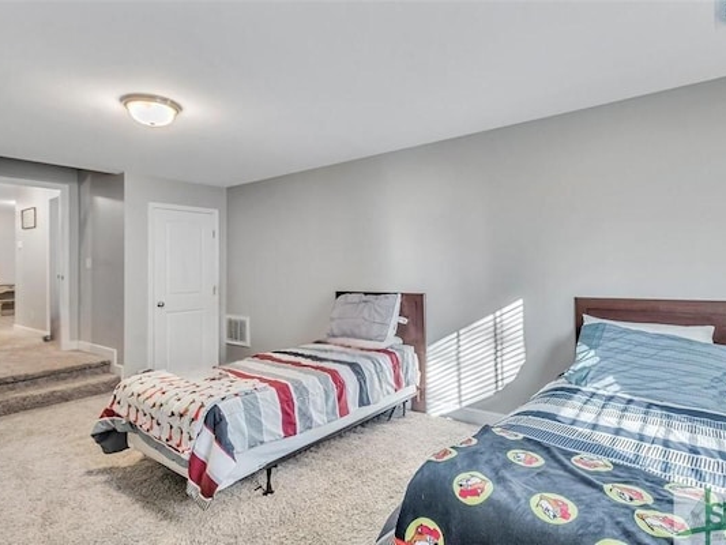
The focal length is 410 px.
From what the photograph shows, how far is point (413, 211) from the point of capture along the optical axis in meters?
3.72

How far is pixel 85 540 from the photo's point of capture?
2.00 meters

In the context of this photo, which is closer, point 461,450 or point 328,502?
point 461,450

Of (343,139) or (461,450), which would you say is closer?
(461,450)

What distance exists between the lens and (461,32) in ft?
6.30

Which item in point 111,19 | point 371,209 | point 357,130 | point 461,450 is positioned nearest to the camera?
point 461,450

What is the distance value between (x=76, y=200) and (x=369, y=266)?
151 inches

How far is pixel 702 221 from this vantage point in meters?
2.46

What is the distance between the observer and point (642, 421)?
1.78 metres

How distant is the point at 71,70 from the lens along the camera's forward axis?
2.27m

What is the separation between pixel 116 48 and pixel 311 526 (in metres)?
2.54

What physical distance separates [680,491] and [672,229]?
193cm

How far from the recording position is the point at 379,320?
3611 millimetres

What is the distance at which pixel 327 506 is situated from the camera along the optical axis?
7.32ft

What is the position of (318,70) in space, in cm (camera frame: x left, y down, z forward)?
(24, -111, 227)

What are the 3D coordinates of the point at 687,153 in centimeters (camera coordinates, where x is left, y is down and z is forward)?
(-201, -74, 252)

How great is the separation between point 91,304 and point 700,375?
18.9ft

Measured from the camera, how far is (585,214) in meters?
2.87

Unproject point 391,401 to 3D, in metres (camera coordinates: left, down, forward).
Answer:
(-0.23, 1.02, 3.27)

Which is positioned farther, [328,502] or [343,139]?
[343,139]

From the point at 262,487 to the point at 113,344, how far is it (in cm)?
318

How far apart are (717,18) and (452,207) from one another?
1947 mm

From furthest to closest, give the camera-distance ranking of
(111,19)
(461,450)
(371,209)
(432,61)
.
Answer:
(371,209), (432,61), (111,19), (461,450)
